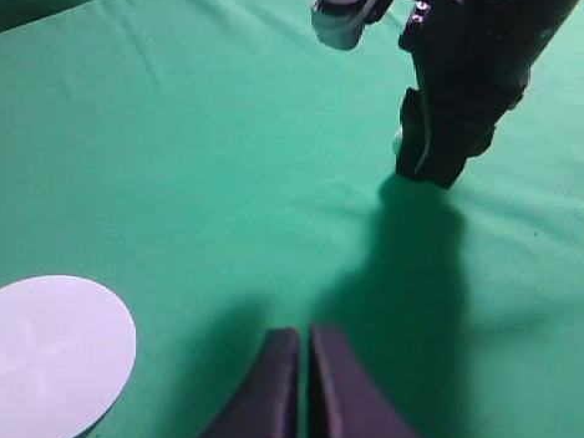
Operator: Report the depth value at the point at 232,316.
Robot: roughly 0.383 m
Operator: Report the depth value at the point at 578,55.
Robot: roughly 0.502 m
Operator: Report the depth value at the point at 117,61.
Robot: roughly 0.575 m
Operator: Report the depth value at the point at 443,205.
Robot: roughly 0.418 m
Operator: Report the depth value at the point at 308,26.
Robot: roughly 0.576 m
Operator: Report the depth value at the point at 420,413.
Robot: roughly 0.330 m
